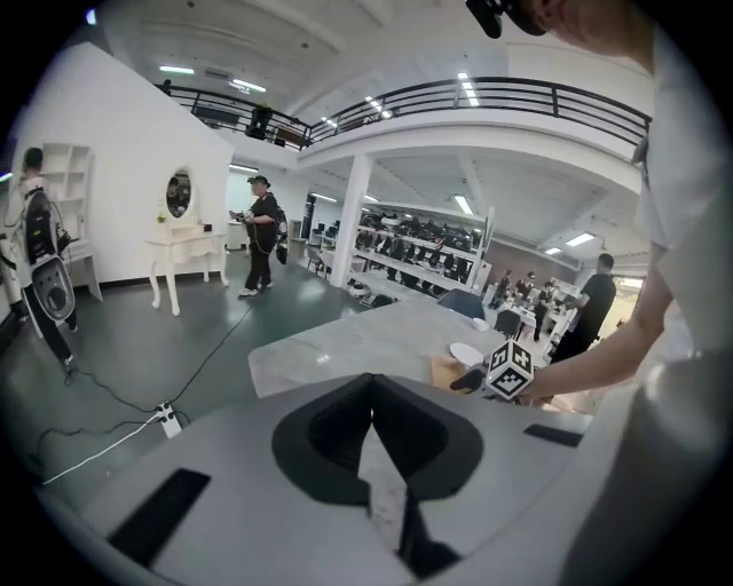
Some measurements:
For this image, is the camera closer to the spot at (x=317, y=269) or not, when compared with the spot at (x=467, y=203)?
No.
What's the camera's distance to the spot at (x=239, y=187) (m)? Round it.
3.5 m.
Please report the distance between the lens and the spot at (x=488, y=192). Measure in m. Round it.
2.7 m.
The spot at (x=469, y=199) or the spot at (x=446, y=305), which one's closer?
The spot at (x=446, y=305).
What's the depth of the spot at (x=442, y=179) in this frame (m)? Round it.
3.0 m.
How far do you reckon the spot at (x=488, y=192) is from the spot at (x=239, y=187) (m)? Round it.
5.8 m.
